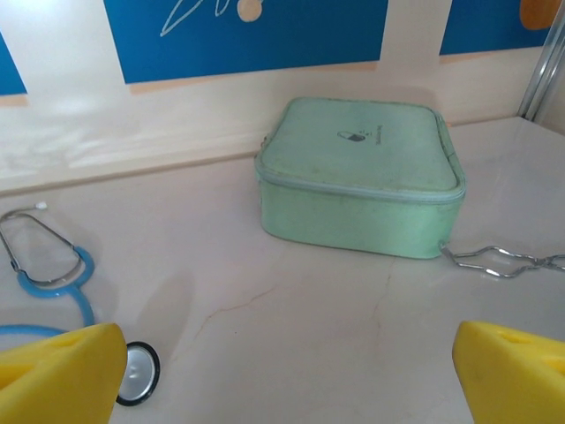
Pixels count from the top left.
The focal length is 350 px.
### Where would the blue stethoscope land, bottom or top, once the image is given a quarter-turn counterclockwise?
bottom

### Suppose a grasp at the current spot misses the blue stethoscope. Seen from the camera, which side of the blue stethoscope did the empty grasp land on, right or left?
right

